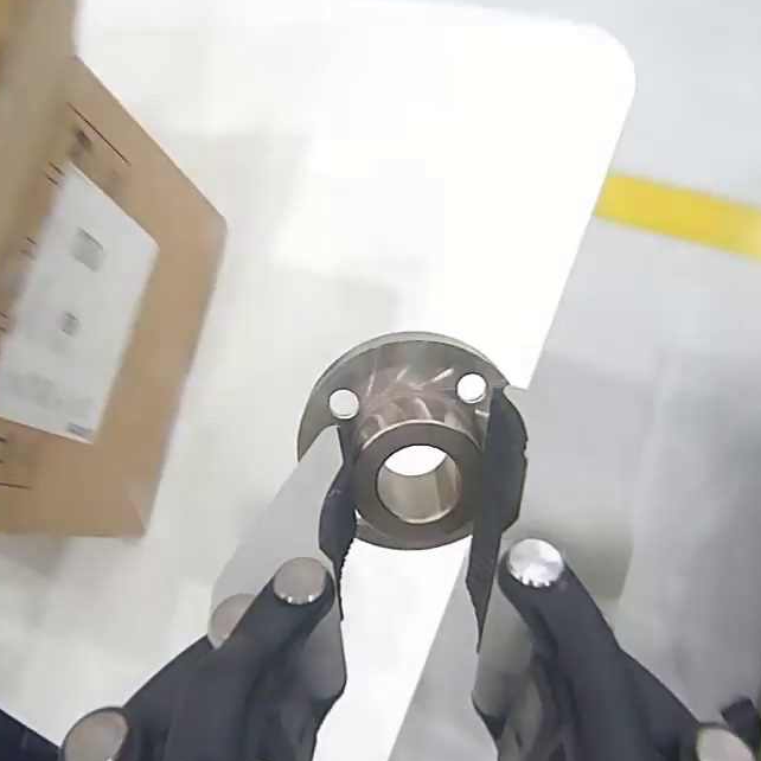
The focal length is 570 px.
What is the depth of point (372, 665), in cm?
34.3
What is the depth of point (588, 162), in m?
0.371
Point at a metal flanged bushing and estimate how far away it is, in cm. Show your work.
Position in the image: (421, 390)
Edges: (370, 542), (419, 333)
Apparent span = sqrt((419 - 370)^2 + (542 - 333)^2) = 215 px
Actual span: about 5.1 cm
Depth = focal length * actual span / apparent span = 570 * 5.1 / 215 = 13.5 cm
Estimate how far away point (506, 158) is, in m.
0.381
